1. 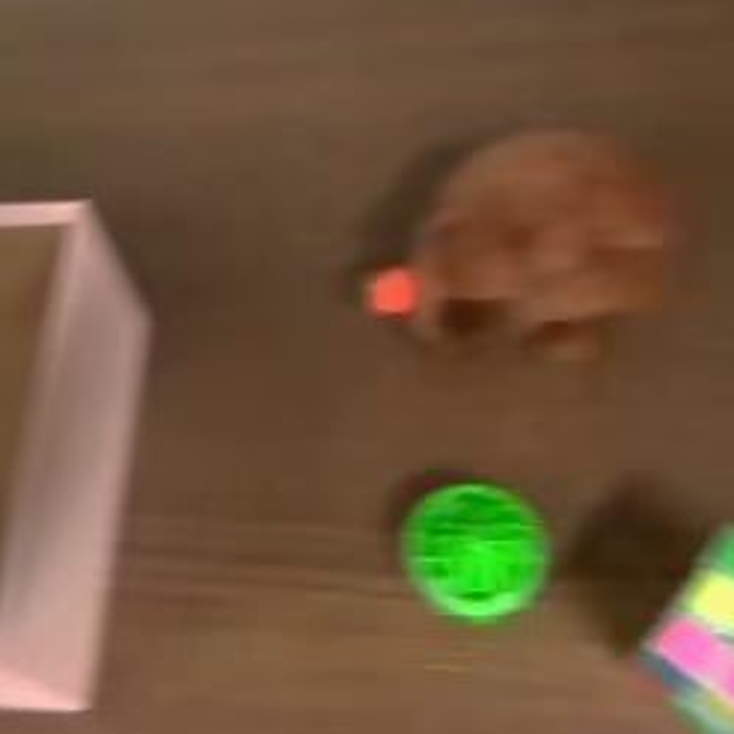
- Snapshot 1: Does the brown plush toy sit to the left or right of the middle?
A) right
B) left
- A
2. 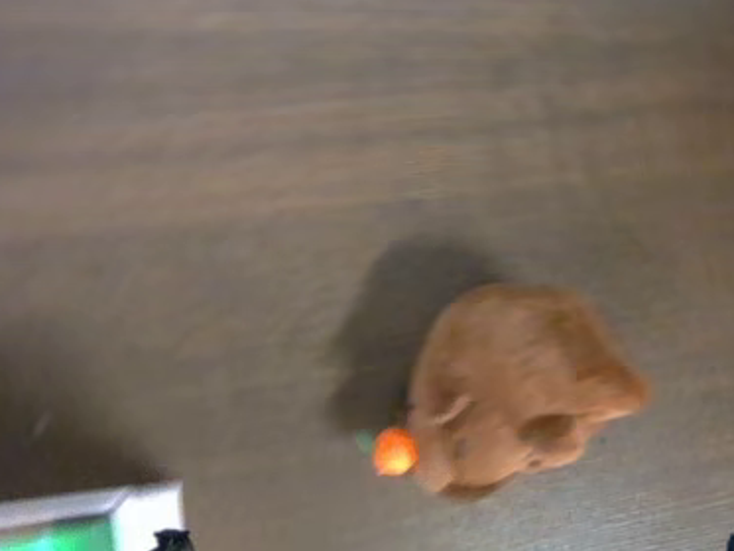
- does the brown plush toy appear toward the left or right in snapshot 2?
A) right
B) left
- A
